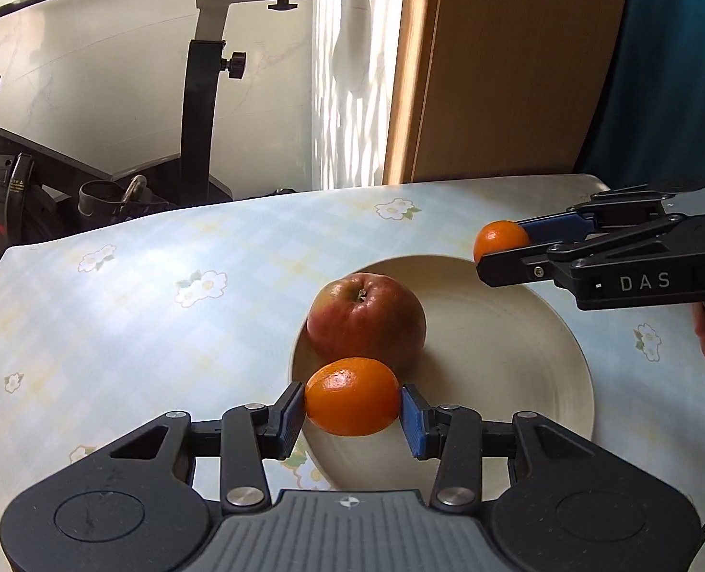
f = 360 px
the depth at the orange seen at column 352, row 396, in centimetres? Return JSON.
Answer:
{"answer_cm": 13.6}
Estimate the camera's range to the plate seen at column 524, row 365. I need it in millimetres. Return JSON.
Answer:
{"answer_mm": 227}
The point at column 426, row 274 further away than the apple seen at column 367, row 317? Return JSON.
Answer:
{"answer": true}
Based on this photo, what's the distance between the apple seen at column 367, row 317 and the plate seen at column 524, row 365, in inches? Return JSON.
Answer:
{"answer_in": 5.0}
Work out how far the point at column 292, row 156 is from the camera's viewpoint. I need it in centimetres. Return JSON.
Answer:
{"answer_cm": 100.1}
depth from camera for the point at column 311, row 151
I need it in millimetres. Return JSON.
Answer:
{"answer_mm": 1005}
